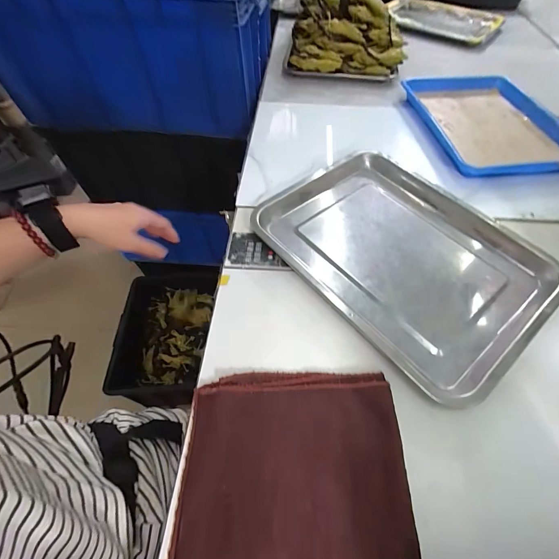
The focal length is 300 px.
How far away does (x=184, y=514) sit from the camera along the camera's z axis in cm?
23.6

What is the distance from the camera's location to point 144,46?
0.596m

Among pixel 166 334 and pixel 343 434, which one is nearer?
pixel 343 434

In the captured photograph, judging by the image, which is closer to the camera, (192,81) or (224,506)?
(224,506)

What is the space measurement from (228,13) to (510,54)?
780mm

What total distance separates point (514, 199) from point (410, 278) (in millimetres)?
247

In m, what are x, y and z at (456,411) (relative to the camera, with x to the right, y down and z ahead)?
(0.169, 0.127, 0.260)

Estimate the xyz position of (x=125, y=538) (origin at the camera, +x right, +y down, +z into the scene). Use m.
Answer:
(-0.143, 0.242, 0.271)

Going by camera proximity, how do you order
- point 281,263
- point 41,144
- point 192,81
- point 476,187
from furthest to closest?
point 41,144
point 192,81
point 476,187
point 281,263

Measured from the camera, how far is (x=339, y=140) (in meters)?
0.730

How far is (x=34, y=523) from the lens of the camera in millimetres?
200

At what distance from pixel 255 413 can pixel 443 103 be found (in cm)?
71.4

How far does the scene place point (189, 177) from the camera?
2.526ft

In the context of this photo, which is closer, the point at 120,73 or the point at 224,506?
the point at 224,506

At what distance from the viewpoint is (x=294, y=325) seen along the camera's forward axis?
13.33 inches

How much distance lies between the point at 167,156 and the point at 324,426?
27.25 inches

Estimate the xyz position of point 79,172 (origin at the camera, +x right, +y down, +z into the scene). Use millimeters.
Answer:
(-479, -252, 793)

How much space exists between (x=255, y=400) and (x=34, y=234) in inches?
11.77

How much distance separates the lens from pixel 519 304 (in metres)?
0.333

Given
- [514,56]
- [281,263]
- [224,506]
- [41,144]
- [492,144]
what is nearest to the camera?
[224,506]

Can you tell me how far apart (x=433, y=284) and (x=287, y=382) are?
8.68 inches

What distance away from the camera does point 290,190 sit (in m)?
0.443

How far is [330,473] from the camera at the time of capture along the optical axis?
0.245 metres
